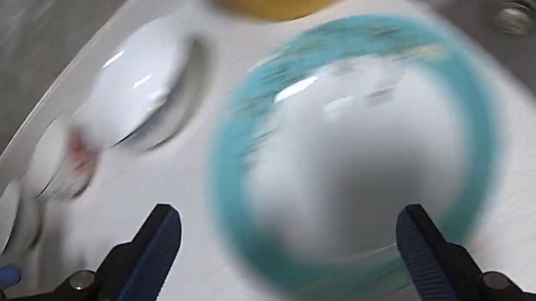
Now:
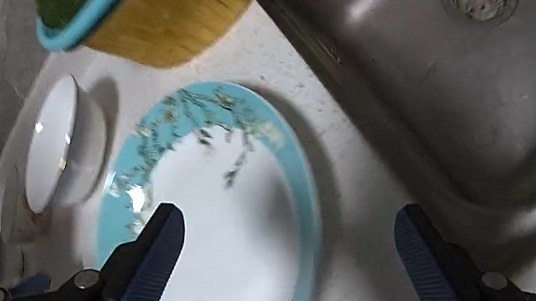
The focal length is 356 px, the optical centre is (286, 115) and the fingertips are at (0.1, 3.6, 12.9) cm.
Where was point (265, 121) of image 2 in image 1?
[427, 45]
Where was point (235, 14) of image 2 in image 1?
out of view
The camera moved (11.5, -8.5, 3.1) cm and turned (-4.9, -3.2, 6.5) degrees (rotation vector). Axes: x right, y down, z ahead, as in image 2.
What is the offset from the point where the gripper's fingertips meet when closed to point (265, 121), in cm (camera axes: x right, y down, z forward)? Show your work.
Same point in image 1: (427, 45)
Lens distortion: noticeable, but triangulation still works here
With the camera's turn undone = (427, 45) rotated by (4.9, 3.2, -6.5) degrees = (443, -7)
Disparity in x = 443 - 265 = 178 px
Pixels from centre = 443 - 286 = 157 px
Depth = (focal length * move right - pixels from centre * move ahead) / disparity = (356 * 11.5 - 157 * 3.1) / 178 = (4094 - 486.7) / 178 = 3607.3 / 178 = 20.3 cm
Right of the camera = (x - centre x) * depth / focal length = (265 - 286) * 20.3 / 356 = -1.2 cm
Down from the camera = (y - centre y) * depth / focal length = (121 - 115) * 20.3 / 356 = 0.3 cm
From the fingertips = (right, down, depth) - fingertips = (-1.2, 0.3, 20.3) - (0.1, 3.6, 12.9) = (-1.3, -3.3, 7.4) cm
Between the fingers? no
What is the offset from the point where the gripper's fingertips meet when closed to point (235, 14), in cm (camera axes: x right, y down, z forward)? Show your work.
Same point in image 1: out of view, so can't triangulate
Estimated depth ≈ 28.2 cm
Right of the camera ≈ -4.1 cm
Down from the camera ≈ -8.3 cm
From the fingertips = (right, down, depth) - fingertips = (-4.1, -8.3, 28.2) - (0.1, 3.6, 12.9) = (-4.2, -11.9, 15.3) cm
Between the fingers? no
